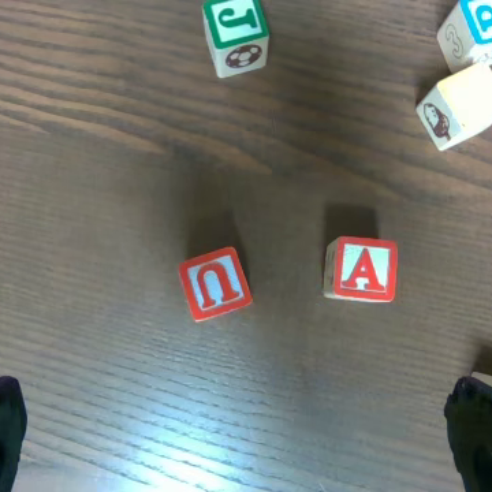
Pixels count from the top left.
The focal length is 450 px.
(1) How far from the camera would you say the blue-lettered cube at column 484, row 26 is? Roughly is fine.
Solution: 9in.
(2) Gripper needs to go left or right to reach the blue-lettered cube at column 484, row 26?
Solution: Right.
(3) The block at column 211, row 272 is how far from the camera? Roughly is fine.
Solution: 9in.
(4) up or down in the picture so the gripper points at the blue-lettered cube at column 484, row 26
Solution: Up.
